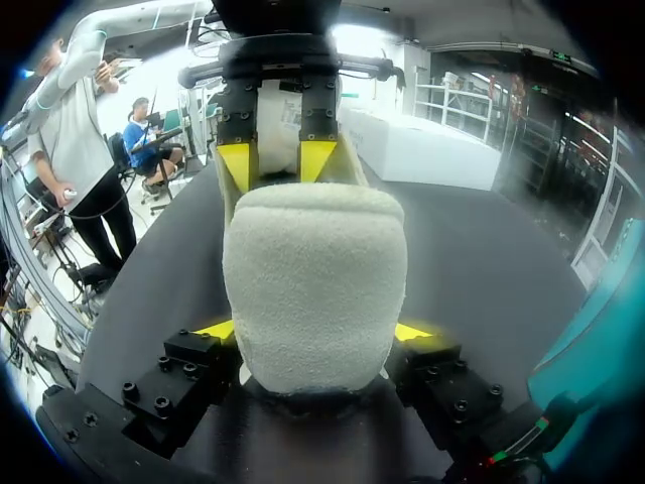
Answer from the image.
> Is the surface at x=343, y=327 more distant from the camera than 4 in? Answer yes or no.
No
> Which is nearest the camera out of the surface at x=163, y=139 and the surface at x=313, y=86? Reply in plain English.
That's the surface at x=313, y=86.
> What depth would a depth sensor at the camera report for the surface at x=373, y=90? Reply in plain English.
About 138 in.
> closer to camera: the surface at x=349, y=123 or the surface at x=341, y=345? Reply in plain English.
Closer: the surface at x=341, y=345
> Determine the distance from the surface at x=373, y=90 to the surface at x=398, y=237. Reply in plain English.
Close to 192 in.
